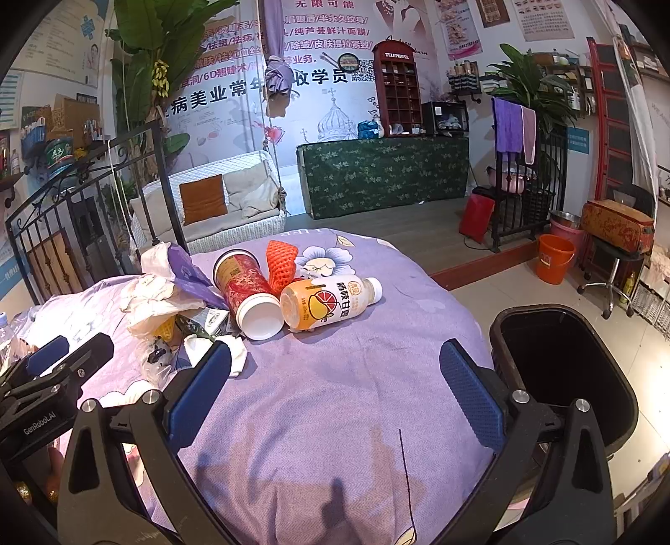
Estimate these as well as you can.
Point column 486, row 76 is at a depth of 1.63 m.
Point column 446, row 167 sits 2.52 m from the camera.
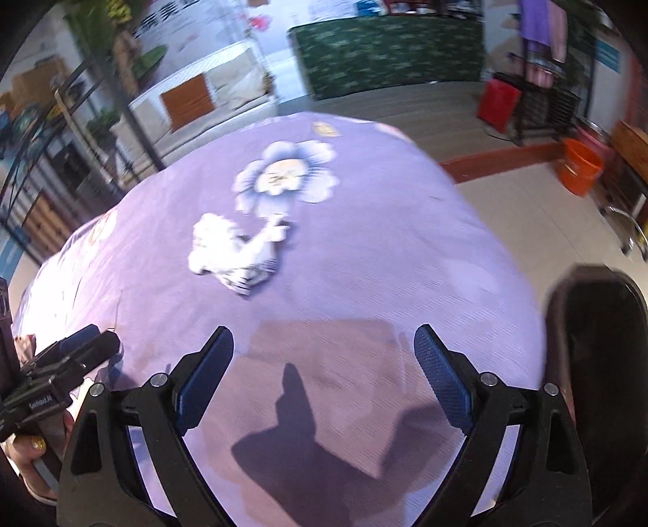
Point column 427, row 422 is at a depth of 0.11 m.
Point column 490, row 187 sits 1.03 m from the camera.
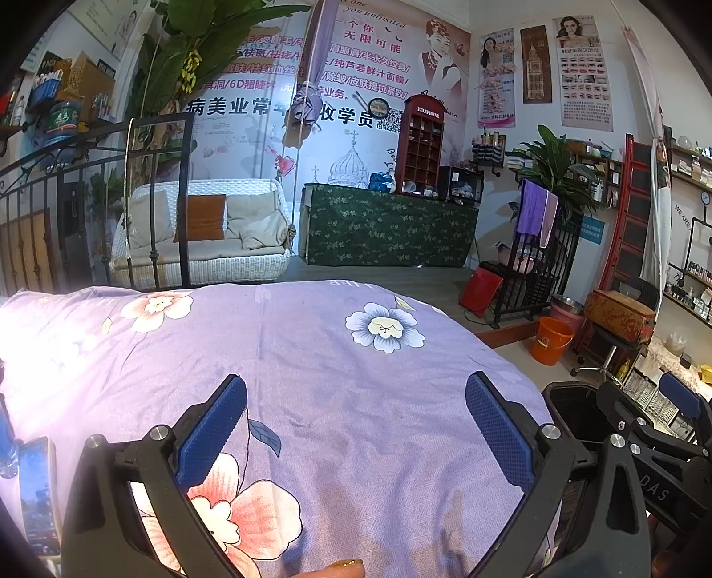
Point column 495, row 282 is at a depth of 1.71 m.
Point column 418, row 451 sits 0.25 m from the camera.
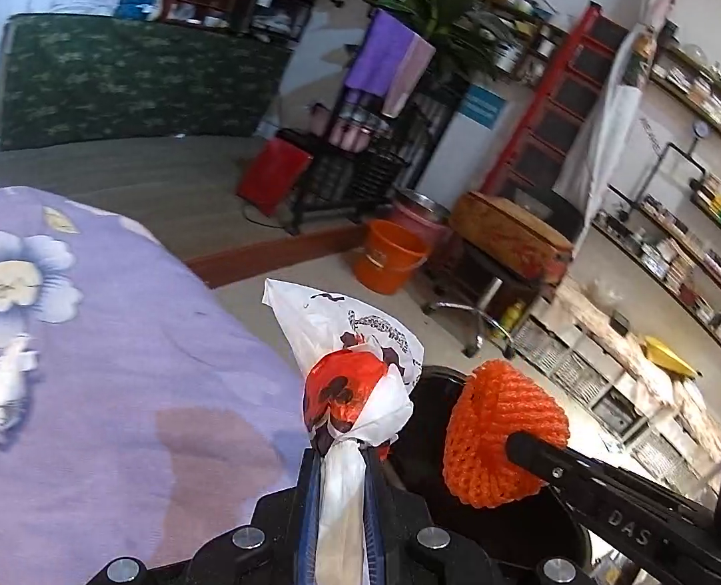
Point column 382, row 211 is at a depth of 2.24 m.
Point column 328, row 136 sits 1.49 m from the camera.
